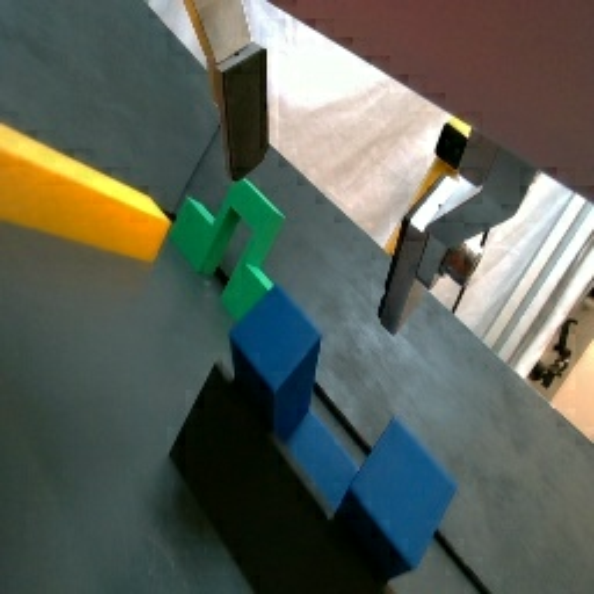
less depth (the point at (588, 360) vs the point at (534, 300)): the point at (534, 300)
the point at (219, 448) / the point at (170, 326) distance: 13.6 cm
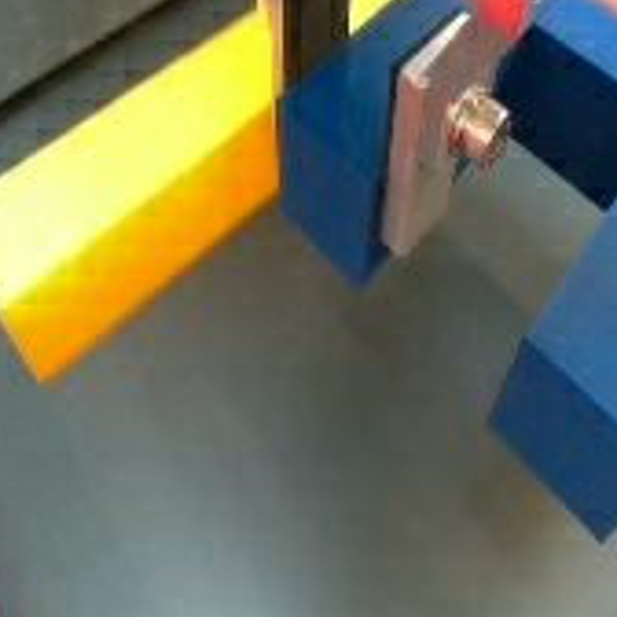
less depth (the point at (372, 196) vs the point at (163, 314)): the point at (372, 196)
the point at (596, 269) / the point at (446, 409) distance: 8.7 cm
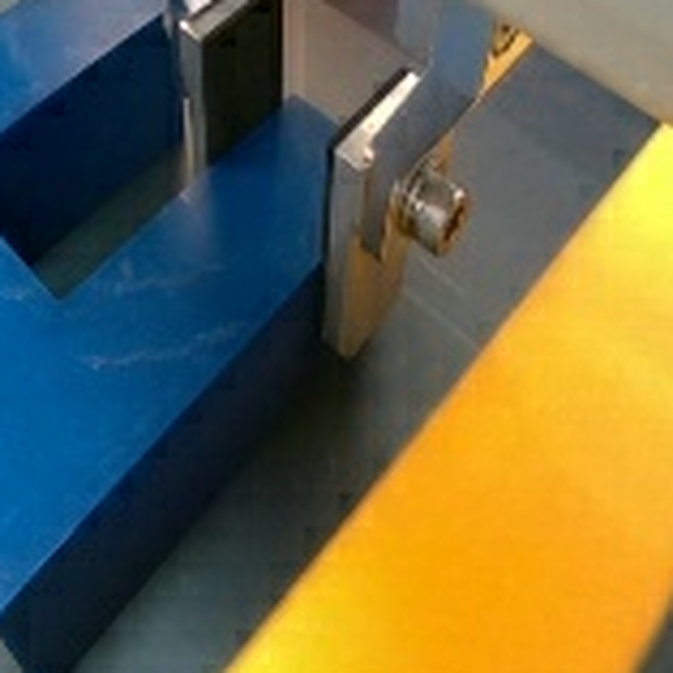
less depth (the point at (512, 486) vs the point at (602, 207)): the point at (512, 486)
the point at (392, 237) / the point at (512, 486) distance: 4.0 cm
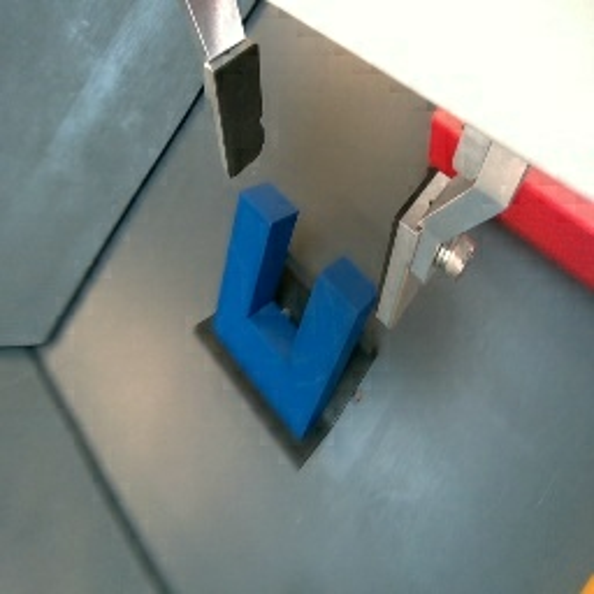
less depth (the point at (163, 316) vs the point at (469, 534)): the point at (469, 534)
the point at (588, 384) / the point at (96, 184) distance: 43.6 cm
